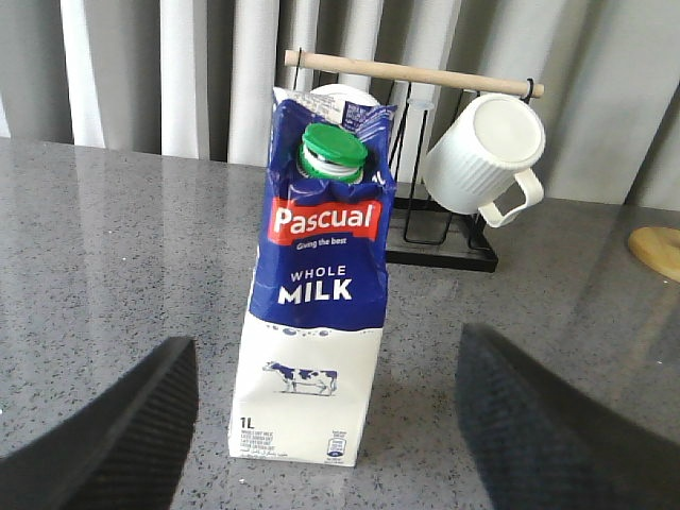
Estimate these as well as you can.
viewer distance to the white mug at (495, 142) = 439 mm
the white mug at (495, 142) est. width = 98 mm
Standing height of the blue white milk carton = 196 mm
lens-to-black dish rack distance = 571 mm
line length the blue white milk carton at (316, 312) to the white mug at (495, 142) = 265 mm
